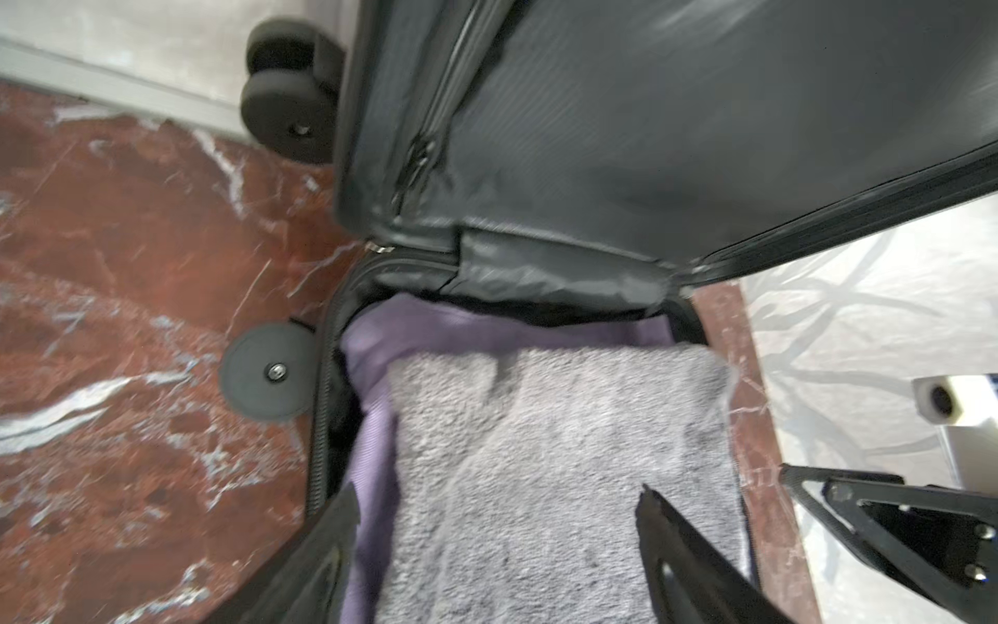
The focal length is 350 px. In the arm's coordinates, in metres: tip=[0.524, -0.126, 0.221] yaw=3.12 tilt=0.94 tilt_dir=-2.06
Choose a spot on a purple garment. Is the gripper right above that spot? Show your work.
Purple garment: at (372, 432)
Where the gripper would land: (384, 480)
Offset right in the image ≈ -0.009 m
Offset up in the image ≈ 0.022 m
Image right, in the arm's axes = (cos(yaw), sin(yaw)) = (cos(3.12), sin(3.12)) = (-1.000, 0.022)
Image up, in the arm's axes = (-sin(yaw), cos(yaw)) = (-0.022, -1.000)
Move = offset right × image right + offset up × image up = -0.009 × (-1.000, 0.022) + 0.022 × (-0.022, -1.000) = (0.009, -0.022) m
Target = tip + move = (0.524, -0.126) + (0.009, -0.022) = (0.533, -0.148) m
Distance to move = √(0.009² + (-0.022)²) = 0.024 m
Lined up (within 0.02 m)? 0.024 ≥ 0.02, so no
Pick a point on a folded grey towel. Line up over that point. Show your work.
Folded grey towel: at (550, 458)
Where the gripper would land: (384, 480)
Offset right in the image ≈ 0.107 m
Offset up in the image ≈ 0.007 m
Image right, in the arm's axes = (cos(yaw), sin(yaw)) = (cos(3.12), sin(3.12)) = (-1.000, 0.022)
Image up, in the arm's axes = (-sin(yaw), cos(yaw)) = (-0.022, -1.000)
Move = offset right × image right + offset up × image up = 0.107 × (-1.000, 0.022) + 0.007 × (-0.022, -1.000) = (-0.107, -0.005) m
Target = tip + move = (0.524, -0.126) + (-0.107, -0.005) = (0.417, -0.131) m
Distance to move = √((-0.107)² + (-0.005)²) = 0.107 m
Lined up already (within 0.02 m)? 0.107 ≥ 0.02, so no
